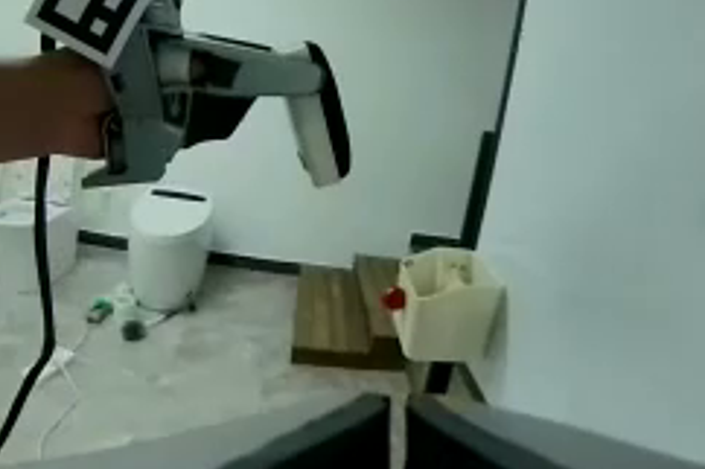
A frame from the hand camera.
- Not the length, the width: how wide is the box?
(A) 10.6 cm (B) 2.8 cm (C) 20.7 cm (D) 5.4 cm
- A
